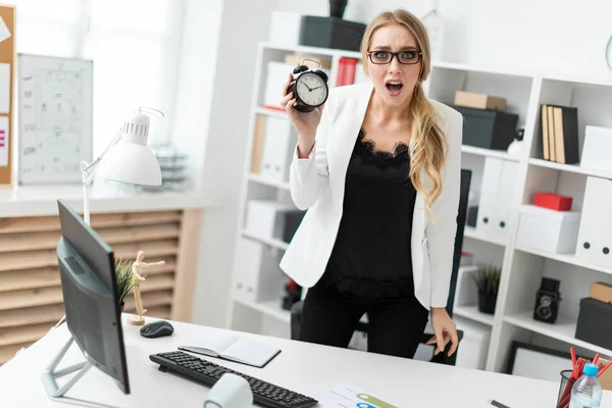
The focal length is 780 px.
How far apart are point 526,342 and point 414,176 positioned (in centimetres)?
140

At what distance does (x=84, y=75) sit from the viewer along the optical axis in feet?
12.0

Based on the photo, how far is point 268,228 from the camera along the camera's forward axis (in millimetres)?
3912

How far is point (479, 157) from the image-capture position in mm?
3527

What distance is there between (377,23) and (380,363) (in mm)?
998

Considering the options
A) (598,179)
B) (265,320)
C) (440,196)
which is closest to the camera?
(440,196)

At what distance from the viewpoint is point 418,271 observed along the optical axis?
2.30 metres

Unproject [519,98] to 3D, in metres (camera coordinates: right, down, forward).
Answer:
(0.93, -0.46, 3.37)

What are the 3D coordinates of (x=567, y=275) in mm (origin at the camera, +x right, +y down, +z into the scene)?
(1108, 304, 3287)

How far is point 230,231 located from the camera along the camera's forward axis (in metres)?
4.21

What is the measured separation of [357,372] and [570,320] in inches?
61.5

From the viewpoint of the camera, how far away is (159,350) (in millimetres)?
1993

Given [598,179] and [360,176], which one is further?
[598,179]

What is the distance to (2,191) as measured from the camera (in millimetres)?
3332

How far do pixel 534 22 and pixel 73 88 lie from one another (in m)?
2.09

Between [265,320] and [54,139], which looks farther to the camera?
[265,320]

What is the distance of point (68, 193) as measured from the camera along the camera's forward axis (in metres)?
3.48

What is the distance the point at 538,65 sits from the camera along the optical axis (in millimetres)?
3299

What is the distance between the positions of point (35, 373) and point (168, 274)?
2.19 metres

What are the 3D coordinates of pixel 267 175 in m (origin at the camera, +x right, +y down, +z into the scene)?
(-0.19, -0.14, 3.91)

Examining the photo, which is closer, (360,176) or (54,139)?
(360,176)

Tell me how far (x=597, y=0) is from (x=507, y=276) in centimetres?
116

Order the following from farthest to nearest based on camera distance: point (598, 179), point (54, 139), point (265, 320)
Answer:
point (265, 320), point (54, 139), point (598, 179)
